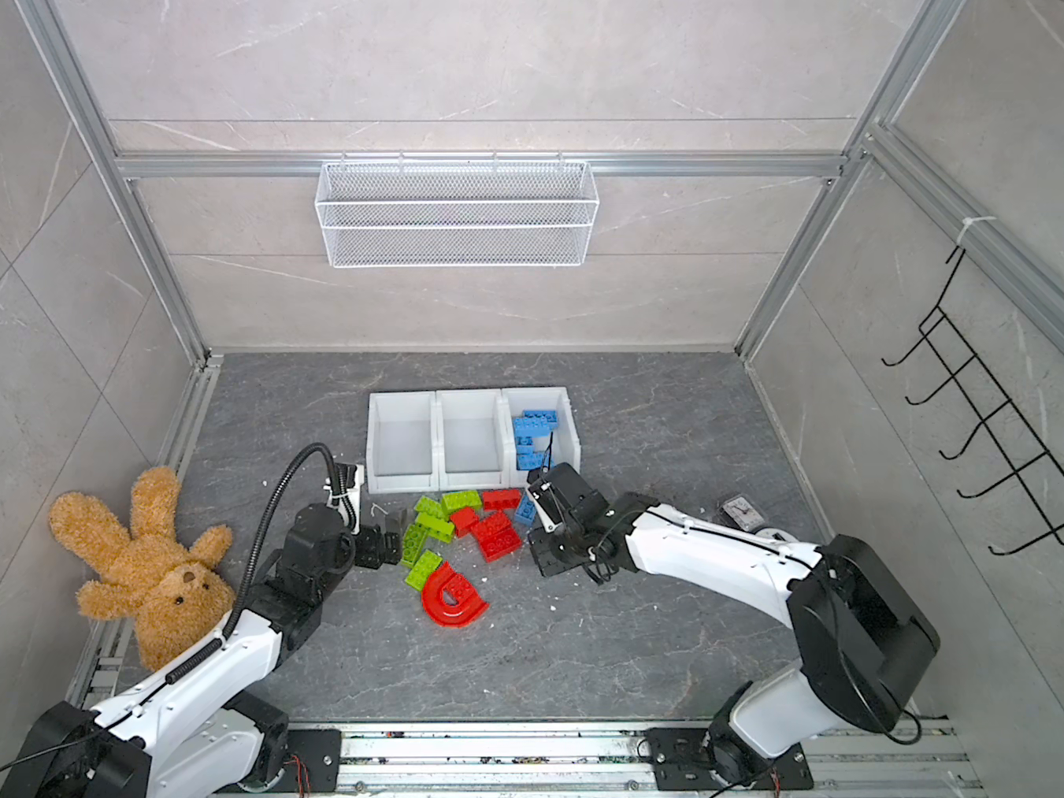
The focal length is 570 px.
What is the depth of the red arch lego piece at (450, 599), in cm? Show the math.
True span ≈ 9.7 cm
Endpoints: (427, 576), (473, 622)
Apparent span = √((473 − 427)² + (622 − 576)²) = 65 px
Depth = focal length × true span ÷ apparent span = 570 × 9.7 ÷ 65 = 85.1 cm
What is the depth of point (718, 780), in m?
0.729
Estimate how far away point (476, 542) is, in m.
0.944
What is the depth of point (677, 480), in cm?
103.4
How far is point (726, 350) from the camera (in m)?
1.271
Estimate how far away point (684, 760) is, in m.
0.747
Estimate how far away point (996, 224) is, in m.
0.703
